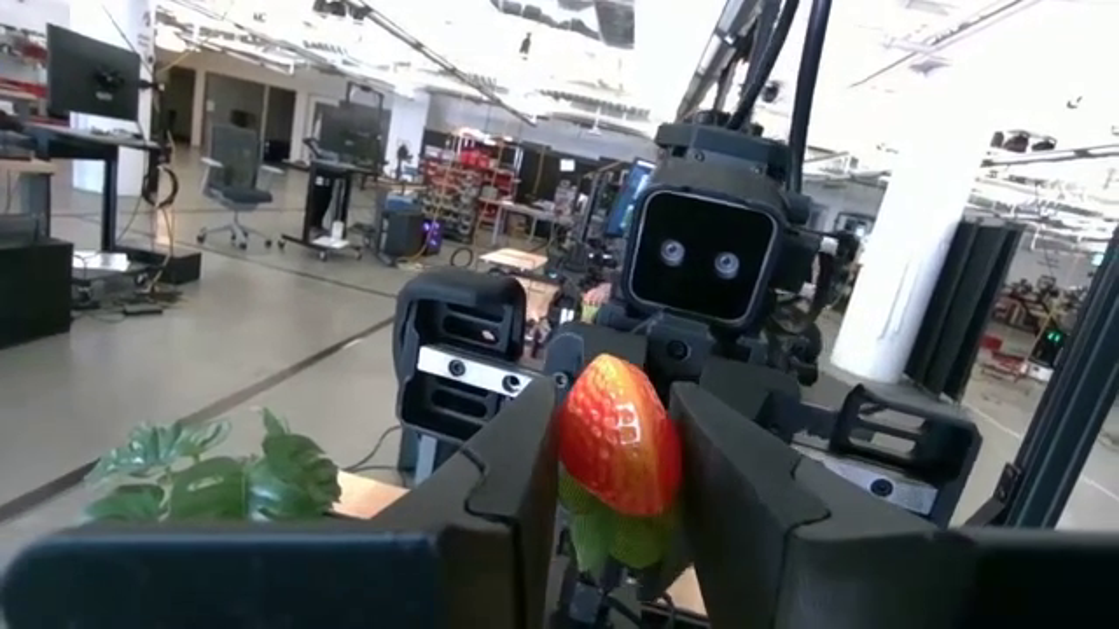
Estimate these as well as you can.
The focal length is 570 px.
Do you think the strawberry seen at (616, 428) or the potted plant seen at (168, 483) is closer to the camera?
A: the strawberry
B: the potted plant
A

Work out how far the potted plant seen at (168, 483) is from the strawberry seen at (616, 428).
A: 84 cm
B: 41 cm
B

How much is the width of the strawberry seen at (616, 428)? I need it in cm. No need to be exact.
2 cm

